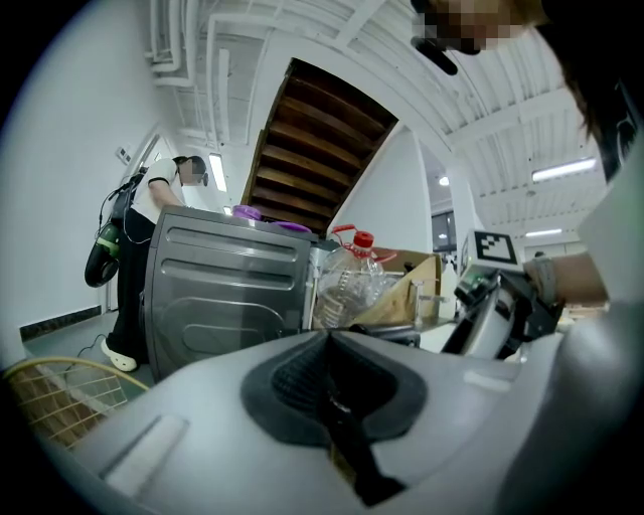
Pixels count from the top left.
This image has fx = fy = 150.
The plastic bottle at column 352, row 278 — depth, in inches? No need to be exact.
roughly 18 in
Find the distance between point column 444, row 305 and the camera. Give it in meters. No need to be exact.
roughly 0.59 m
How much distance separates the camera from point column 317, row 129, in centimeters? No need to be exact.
roughly 132 cm
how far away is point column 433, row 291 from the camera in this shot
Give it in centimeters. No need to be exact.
roughly 63 cm
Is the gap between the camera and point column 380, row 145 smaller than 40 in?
no
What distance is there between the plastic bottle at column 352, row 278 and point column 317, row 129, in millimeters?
roughly 1669 mm
